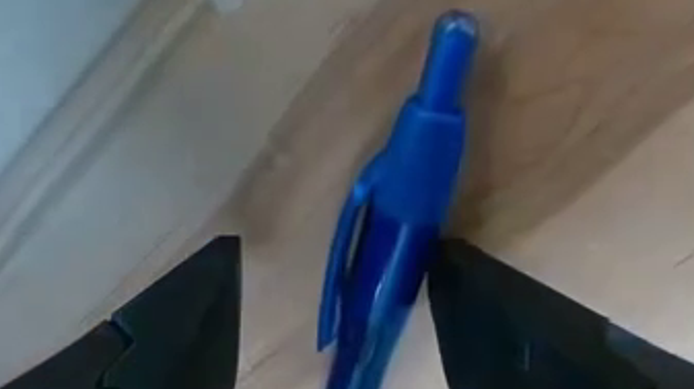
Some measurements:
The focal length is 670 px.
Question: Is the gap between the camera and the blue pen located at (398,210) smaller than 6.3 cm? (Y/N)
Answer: N

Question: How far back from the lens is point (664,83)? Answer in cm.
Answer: around 9.4 cm

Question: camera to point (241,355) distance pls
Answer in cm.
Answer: around 12.4 cm

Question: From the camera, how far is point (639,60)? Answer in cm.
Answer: around 9.2 cm

